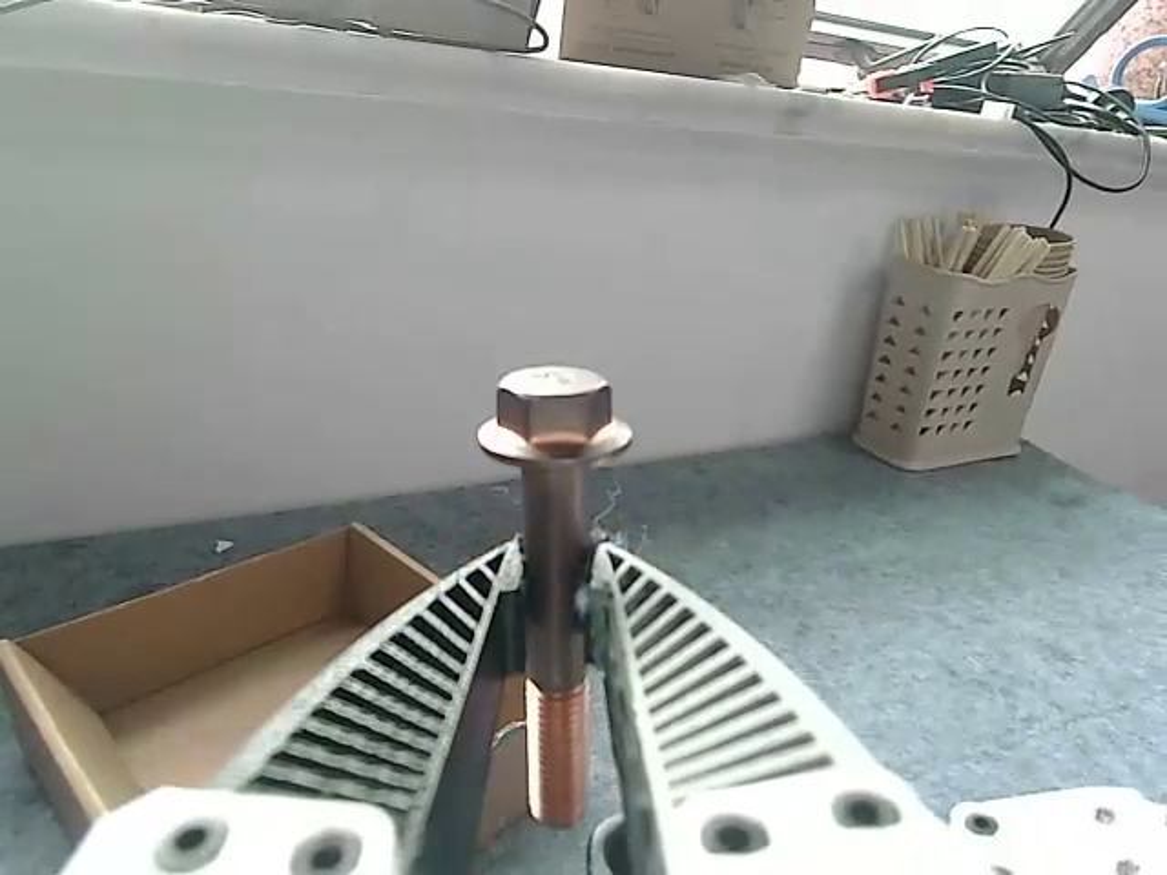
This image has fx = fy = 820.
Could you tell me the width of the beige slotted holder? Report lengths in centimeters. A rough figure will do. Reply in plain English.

14 cm, roughly.

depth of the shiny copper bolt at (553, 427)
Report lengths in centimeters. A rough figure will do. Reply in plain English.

11 cm from the camera.

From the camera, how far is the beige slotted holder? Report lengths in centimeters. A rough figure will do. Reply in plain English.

Somewhere near 62 cm.

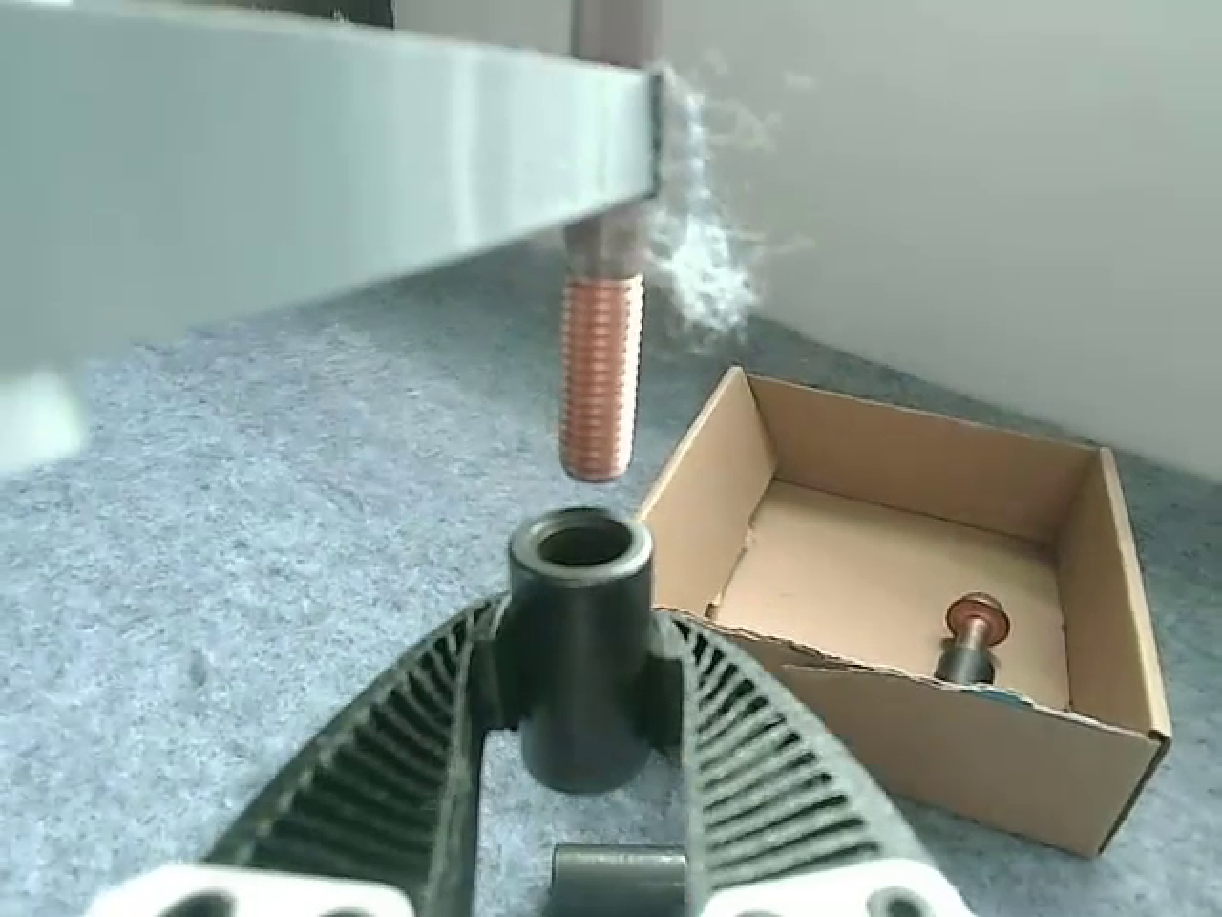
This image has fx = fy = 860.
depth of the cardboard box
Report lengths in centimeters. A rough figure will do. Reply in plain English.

37 cm from the camera.

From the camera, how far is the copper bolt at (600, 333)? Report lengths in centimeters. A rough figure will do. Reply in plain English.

Somewhere near 11 cm.

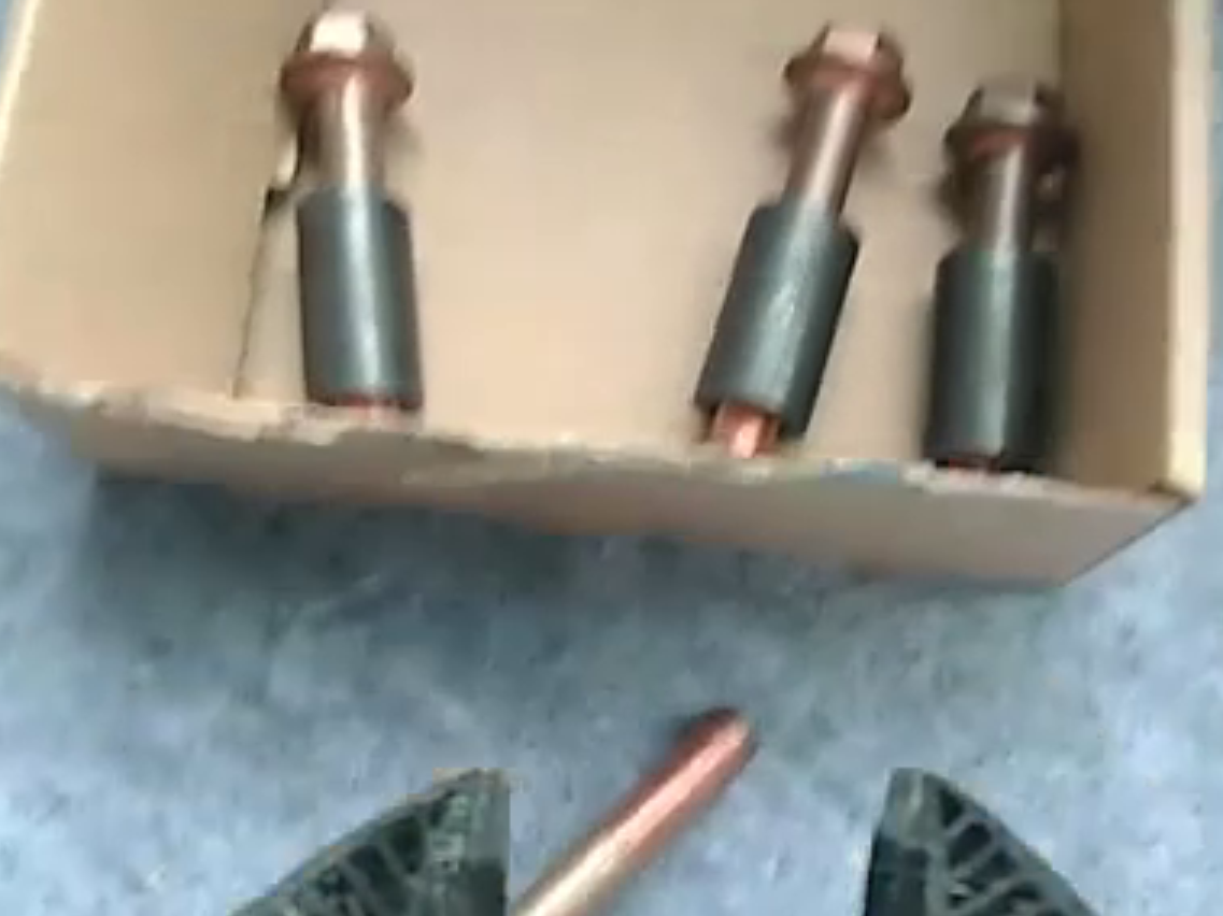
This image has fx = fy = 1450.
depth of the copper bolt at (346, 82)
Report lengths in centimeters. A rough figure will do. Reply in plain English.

23 cm from the camera.

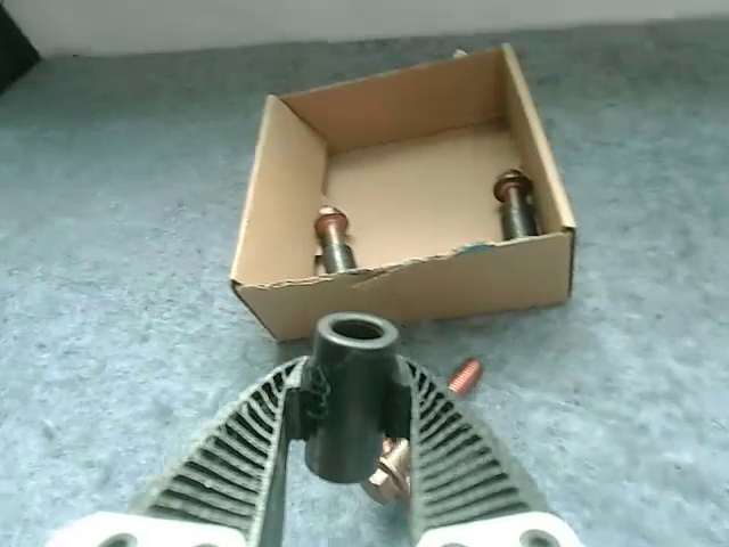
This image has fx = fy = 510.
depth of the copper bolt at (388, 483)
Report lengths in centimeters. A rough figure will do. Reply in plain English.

19 cm from the camera.

